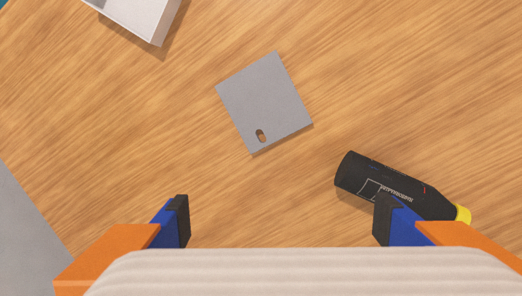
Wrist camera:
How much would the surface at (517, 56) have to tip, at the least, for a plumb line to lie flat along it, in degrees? about 90 deg
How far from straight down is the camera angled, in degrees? about 14 deg
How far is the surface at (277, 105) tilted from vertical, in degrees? about 90 deg
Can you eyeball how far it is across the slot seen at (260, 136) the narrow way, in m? about 0.01 meters
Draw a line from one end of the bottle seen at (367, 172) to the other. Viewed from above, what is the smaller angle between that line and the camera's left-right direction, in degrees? about 23 deg
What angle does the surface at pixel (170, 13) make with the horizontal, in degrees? about 90 deg
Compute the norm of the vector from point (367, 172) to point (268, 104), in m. about 0.13 meters
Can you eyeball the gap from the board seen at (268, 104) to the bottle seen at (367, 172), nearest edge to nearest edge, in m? about 0.05 meters
